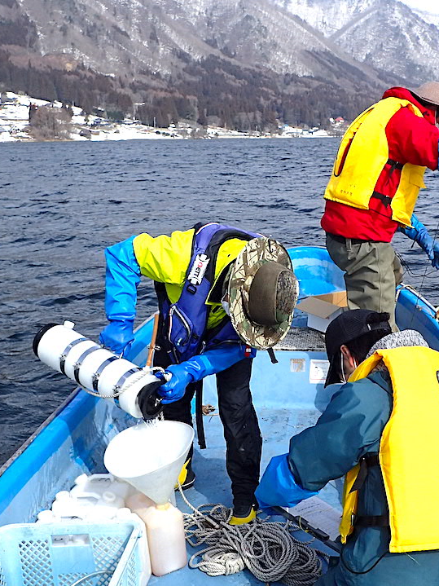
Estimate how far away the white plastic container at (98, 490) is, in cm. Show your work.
Edges: (75, 480), (126, 497)
Real size: about 33.7 cm
Size in the image = sqrt((126 - 75)^2 + (497 - 480)^2) = 54 px
Focal length: about 610 px
Depth = focal length * real size / size in the image = 610 * 33.7 / 54 = 380.7 cm
